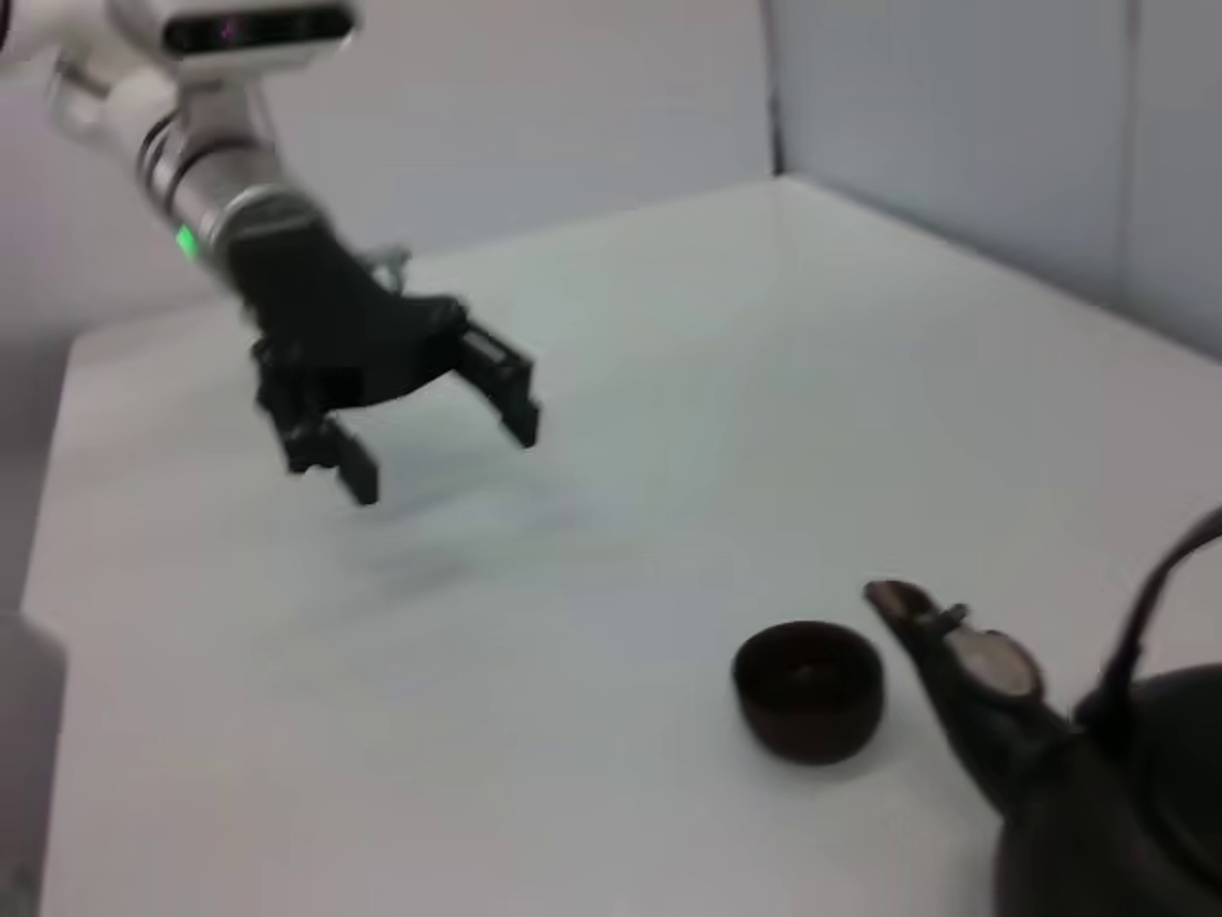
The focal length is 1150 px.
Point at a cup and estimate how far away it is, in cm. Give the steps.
Position in the image: (810, 688)
Opposite edges: (736, 693), (884, 693)
Span in pixels = 884 - 736 = 148 px
True span ≈ 5.0 cm
Depth = focal length × true span / span in pixels = 1150 × 5.0 / 148 = 38.9 cm
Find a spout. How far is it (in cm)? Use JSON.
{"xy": [949, 656], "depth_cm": 28.6}
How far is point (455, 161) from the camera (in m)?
0.920
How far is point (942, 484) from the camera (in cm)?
54.5
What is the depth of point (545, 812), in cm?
39.0
